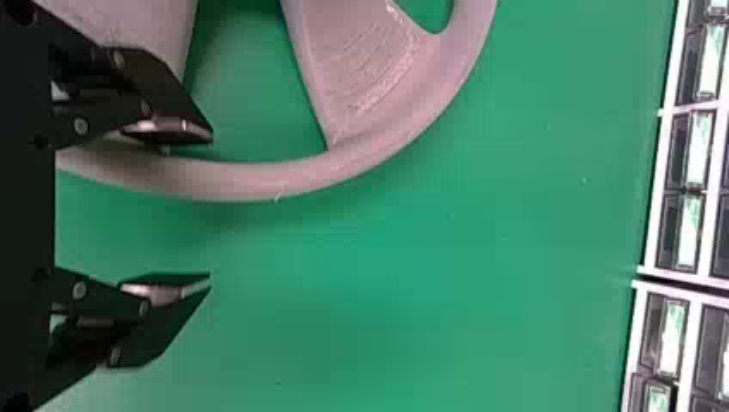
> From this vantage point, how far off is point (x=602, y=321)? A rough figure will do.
36 centimetres
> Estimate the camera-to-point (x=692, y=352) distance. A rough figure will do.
32 centimetres
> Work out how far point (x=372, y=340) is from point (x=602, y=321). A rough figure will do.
24 centimetres
